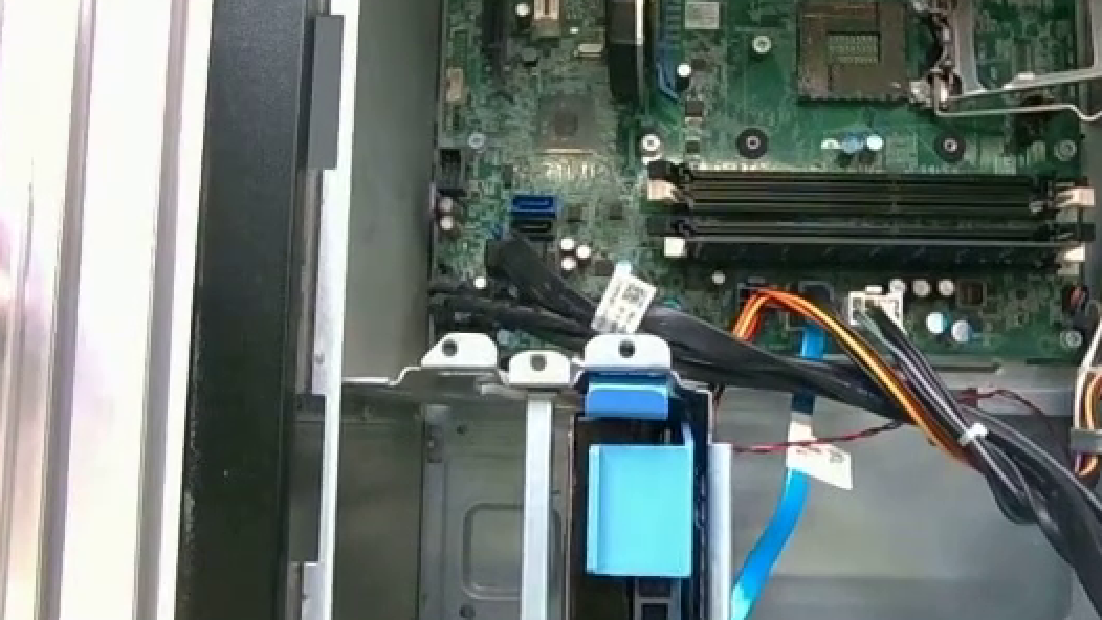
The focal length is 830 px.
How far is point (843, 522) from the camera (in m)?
0.321
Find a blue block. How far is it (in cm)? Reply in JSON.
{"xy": [637, 537], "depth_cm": 16.6}
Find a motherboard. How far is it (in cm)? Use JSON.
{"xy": [694, 40], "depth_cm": 32.1}
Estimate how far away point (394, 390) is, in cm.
20.4
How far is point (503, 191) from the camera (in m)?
0.316
